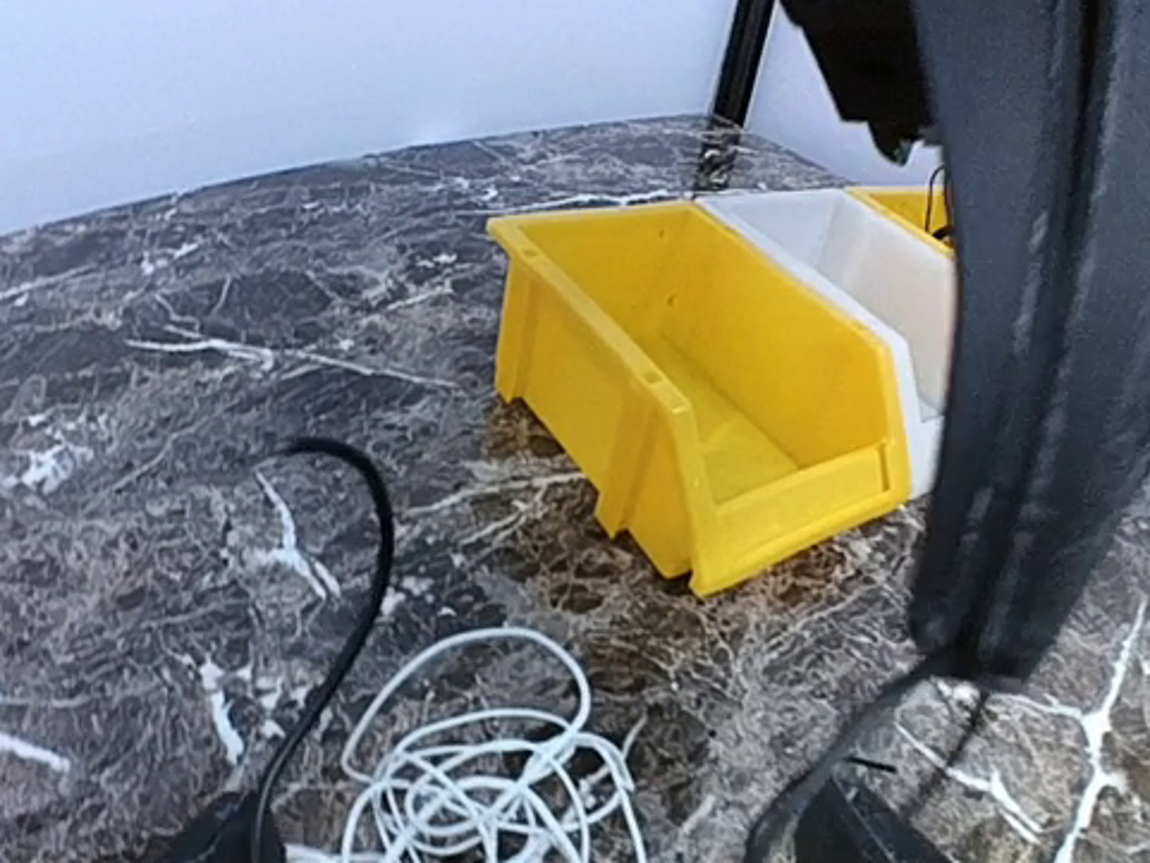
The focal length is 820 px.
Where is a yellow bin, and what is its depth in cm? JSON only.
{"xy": [725, 409], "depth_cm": 39.5}
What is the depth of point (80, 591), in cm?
26.3
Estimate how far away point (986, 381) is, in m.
0.068
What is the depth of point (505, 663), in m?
0.269
